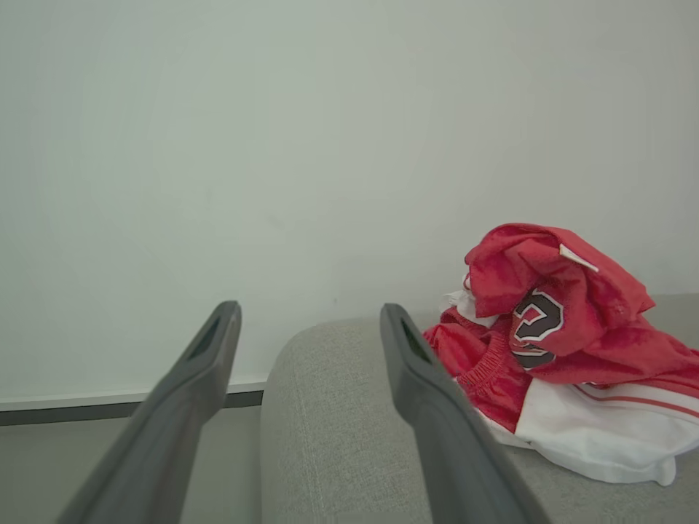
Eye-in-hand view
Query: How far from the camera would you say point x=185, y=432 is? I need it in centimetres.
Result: 6.8 cm
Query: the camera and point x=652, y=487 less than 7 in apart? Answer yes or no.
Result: no
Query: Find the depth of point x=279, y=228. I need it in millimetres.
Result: 657 mm
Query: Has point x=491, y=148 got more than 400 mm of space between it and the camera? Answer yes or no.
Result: yes
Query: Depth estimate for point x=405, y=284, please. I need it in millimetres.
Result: 764 mm
